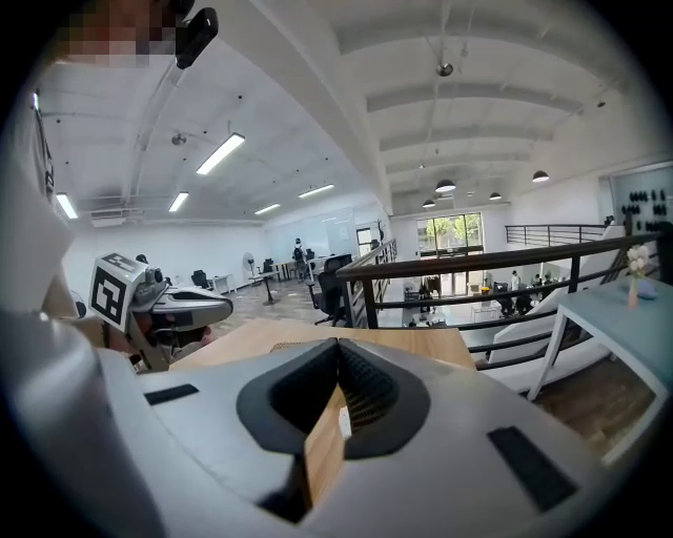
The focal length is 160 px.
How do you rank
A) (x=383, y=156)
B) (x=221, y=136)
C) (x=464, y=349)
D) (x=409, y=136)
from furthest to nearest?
(x=383, y=156), (x=409, y=136), (x=221, y=136), (x=464, y=349)

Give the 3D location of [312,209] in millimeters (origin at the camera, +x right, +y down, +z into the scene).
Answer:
(-1036, -2172, 6049)

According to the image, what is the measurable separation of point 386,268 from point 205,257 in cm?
685.7

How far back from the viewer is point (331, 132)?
1211 millimetres

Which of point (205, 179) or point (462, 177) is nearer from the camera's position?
point (205, 179)

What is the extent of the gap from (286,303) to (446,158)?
6.663 metres

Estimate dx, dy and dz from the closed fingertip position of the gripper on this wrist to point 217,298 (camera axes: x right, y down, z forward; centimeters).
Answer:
(-16.6, -0.4, 8.5)

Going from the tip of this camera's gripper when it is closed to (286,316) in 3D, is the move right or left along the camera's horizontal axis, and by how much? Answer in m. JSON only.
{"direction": "left", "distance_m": 1.089}

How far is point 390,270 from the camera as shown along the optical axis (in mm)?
858

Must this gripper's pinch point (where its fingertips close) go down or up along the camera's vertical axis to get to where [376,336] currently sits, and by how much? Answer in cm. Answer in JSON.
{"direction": "down", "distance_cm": 27.1}

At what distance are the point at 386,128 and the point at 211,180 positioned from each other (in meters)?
5.239

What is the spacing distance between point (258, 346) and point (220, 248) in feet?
22.060

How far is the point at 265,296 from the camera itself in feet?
15.575

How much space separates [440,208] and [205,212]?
9.203m

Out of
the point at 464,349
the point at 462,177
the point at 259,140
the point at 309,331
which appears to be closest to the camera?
the point at 464,349

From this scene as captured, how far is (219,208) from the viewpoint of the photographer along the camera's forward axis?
528.1 centimetres

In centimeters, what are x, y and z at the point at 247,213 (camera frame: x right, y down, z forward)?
(-404.8, -225.0, 631.5)

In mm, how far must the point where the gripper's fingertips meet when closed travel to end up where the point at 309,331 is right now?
782

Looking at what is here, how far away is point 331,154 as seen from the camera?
4202mm

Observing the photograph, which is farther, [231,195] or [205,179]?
[231,195]

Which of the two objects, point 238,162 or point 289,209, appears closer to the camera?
point 238,162

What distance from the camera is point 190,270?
453.2 cm

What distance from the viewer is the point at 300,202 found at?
240.34 inches

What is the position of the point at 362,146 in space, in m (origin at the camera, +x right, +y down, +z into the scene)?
(0.257, -1.314, 1.525)

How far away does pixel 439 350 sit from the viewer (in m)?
0.496

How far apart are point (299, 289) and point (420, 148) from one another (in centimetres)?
575.7

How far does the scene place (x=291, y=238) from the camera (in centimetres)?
643.7
